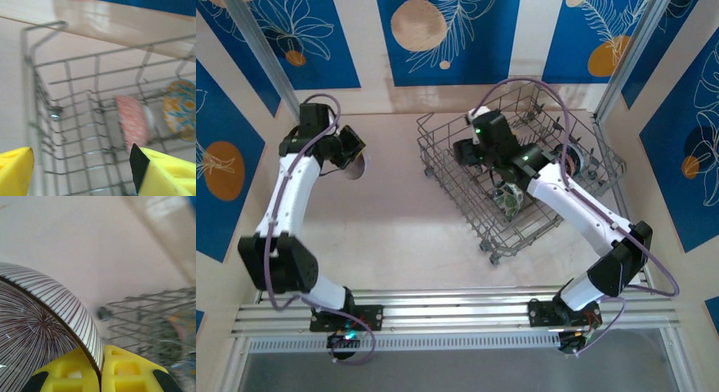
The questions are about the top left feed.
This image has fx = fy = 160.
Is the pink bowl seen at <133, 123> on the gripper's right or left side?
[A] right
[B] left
[A] right
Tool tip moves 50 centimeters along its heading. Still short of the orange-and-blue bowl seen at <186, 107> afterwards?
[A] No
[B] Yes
[A] No
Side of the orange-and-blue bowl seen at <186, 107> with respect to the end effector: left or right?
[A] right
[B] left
[A] right
